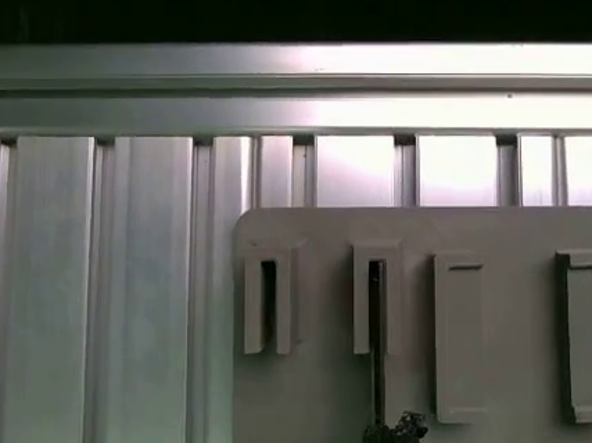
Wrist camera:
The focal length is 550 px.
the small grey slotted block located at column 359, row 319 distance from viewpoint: 0.182 m
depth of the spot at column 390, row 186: 0.208 m
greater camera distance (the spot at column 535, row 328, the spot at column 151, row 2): the spot at column 151, row 2
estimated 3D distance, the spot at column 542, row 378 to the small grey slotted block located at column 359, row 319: 0.075 m
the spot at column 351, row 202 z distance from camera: 0.209 m
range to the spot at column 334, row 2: 0.849 m
